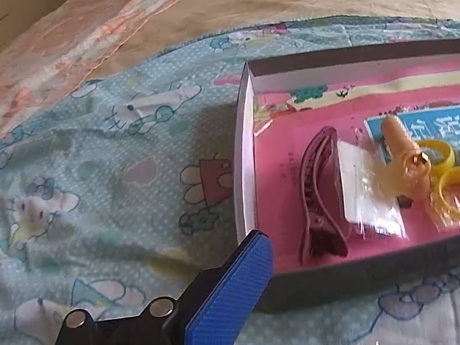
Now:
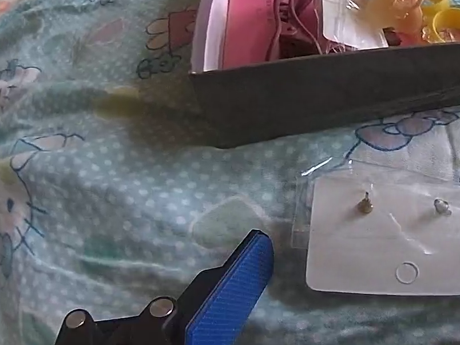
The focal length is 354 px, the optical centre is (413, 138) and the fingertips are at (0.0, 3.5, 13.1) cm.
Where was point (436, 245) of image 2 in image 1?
out of view
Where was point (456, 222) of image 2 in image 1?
out of view
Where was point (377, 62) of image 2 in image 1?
[392, 260]
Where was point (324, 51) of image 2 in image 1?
[348, 238]
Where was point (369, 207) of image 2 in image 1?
out of view
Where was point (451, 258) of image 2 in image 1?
out of view
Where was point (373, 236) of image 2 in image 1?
out of view
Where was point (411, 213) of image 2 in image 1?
out of view
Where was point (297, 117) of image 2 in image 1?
[331, 295]
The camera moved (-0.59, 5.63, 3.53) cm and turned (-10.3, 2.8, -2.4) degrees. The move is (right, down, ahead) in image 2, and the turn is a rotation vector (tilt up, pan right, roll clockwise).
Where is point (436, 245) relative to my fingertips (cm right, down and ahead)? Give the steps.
Match in image 1: out of view, so can't triangulate
Depth ≈ 11.3 cm
Right of the camera = (x - centre x) · depth / focal length = (436 - 413) · 11.3 / 354 = 0.7 cm
Down from the camera = (y - centre y) · depth / focal length = (245 - 138) · 11.3 / 354 = 3.4 cm
Offset = (right, down, depth) - fingertips = (0.7, 3.4, 11.3) - (0.0, 3.5, 13.1) = (0.7, -0.1, -1.8) cm
Between the fingers? yes
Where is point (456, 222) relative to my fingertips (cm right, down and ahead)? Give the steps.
Match in image 1: out of view, so can't triangulate
Depth ≈ 11.8 cm
Right of the camera = (x - centre x) · depth / focal length = (456 - 413) · 11.8 / 354 = 1.4 cm
Down from the camera = (y - centre y) · depth / focal length = (222 - 138) · 11.8 / 354 = 2.8 cm
Offset = (right, down, depth) - fingertips = (1.4, 2.8, 11.8) - (0.0, 3.5, 13.1) = (1.4, -0.7, -1.3) cm
Between the fingers? yes
